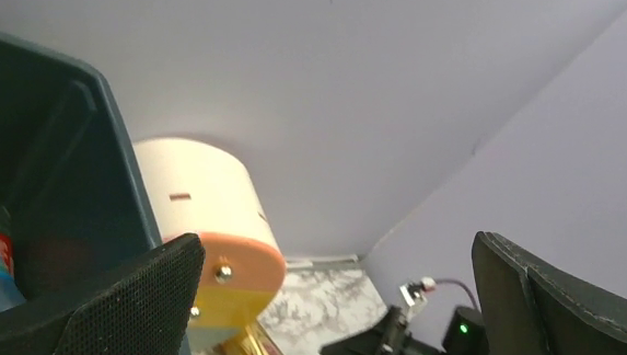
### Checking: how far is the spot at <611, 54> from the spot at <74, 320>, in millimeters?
~1072 millimeters

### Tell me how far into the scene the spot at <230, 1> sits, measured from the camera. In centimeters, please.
~51.1 centimeters

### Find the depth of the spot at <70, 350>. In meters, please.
~0.084 meters

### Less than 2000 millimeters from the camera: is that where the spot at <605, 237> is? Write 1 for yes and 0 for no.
1

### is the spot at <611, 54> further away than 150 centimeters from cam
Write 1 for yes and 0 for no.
0

